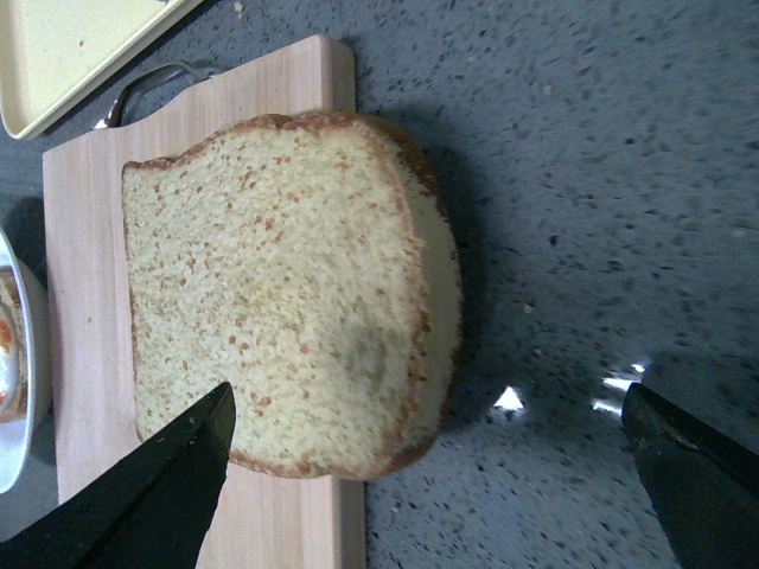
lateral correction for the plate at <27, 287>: left
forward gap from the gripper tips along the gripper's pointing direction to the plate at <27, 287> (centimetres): 16.4
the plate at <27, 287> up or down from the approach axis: down
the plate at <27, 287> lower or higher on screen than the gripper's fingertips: higher
